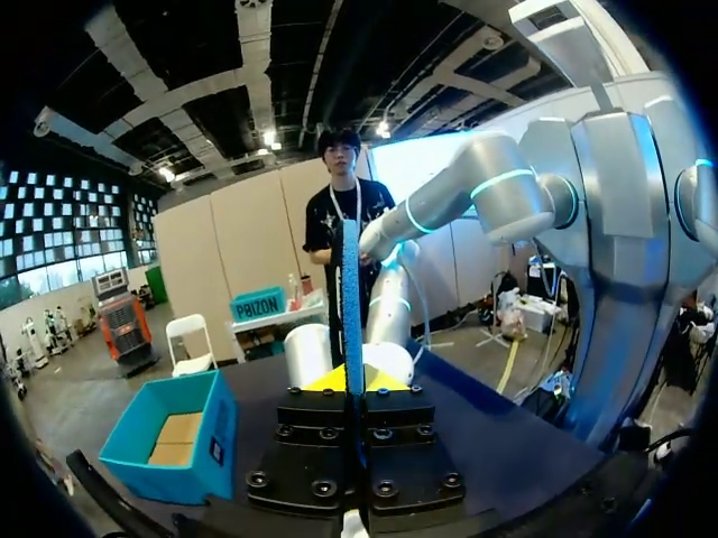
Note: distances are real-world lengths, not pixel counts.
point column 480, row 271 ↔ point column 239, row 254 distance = 9 ft
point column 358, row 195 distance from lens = 4 ft
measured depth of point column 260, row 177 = 6 ft
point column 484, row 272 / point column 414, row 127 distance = 14 ft
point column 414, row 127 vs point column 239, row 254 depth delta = 9 ft
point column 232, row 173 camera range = 18 ft
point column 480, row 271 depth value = 8 ft
